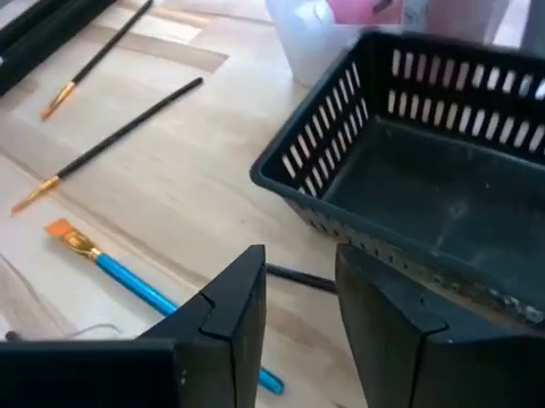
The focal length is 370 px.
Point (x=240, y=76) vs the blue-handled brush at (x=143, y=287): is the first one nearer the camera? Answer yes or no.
No
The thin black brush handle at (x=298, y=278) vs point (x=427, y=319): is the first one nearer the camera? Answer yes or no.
No
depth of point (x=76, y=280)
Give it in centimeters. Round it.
The camera is 22 cm from point (x=76, y=280).
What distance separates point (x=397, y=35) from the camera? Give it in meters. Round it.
It's about 0.19 m away.
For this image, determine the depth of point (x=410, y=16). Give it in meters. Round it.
Point (x=410, y=16) sits about 0.19 m away.
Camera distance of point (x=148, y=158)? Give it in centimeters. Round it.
27 cm.
